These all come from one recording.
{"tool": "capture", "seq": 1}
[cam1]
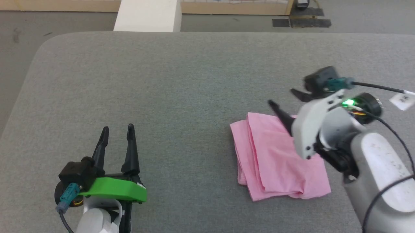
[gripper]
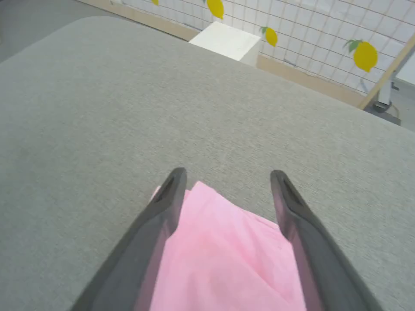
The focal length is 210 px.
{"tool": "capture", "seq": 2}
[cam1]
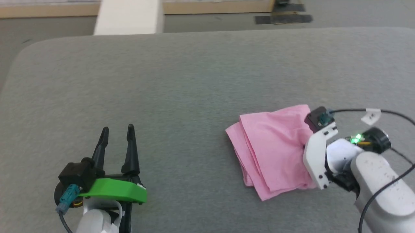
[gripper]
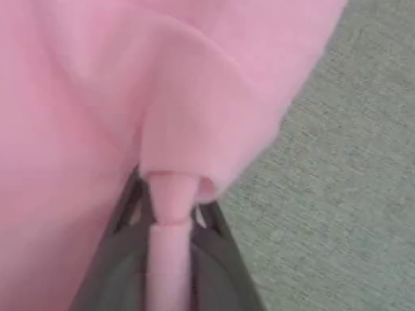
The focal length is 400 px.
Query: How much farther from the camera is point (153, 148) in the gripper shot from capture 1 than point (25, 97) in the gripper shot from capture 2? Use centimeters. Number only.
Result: 17.6
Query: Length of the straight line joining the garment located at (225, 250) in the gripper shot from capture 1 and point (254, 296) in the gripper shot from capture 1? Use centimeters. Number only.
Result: 4.3
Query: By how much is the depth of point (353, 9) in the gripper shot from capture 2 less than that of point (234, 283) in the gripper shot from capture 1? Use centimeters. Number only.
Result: 3.3
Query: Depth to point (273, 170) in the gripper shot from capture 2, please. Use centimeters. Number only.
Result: 14.1
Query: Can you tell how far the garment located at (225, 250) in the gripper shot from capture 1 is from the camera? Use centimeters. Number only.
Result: 19.3
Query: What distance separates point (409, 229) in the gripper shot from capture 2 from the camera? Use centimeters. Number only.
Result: 15.6
